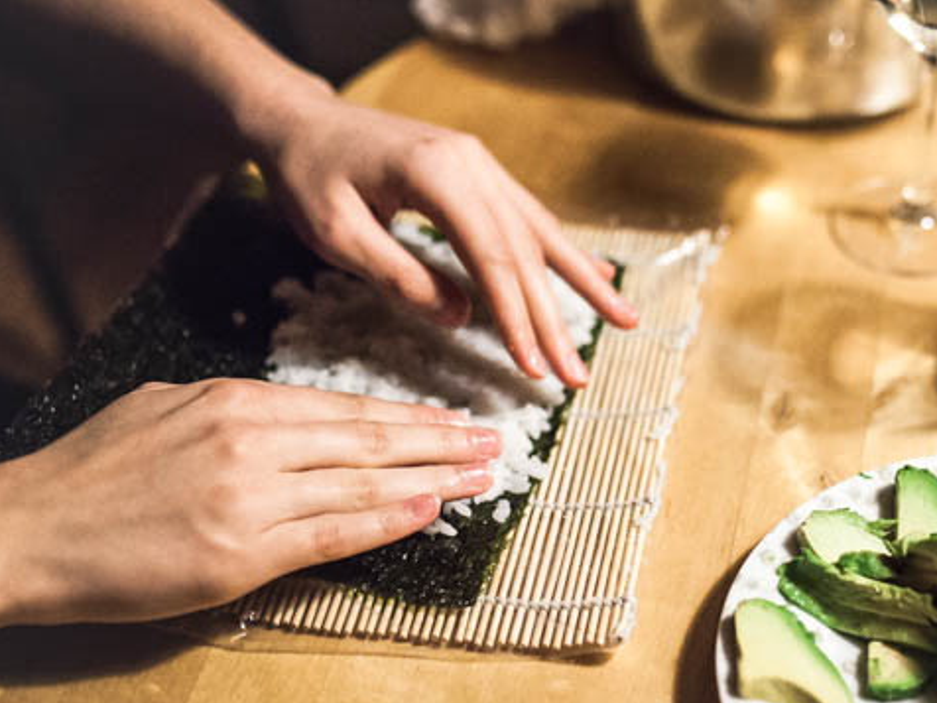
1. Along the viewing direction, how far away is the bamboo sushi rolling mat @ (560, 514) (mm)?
703 millimeters
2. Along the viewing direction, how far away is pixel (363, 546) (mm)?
663 millimeters
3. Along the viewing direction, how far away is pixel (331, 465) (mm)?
675 millimeters
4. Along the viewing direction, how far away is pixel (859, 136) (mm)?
926 millimeters
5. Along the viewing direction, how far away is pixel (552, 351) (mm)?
744 millimeters
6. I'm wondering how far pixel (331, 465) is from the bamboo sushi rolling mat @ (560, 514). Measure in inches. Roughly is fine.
4 inches
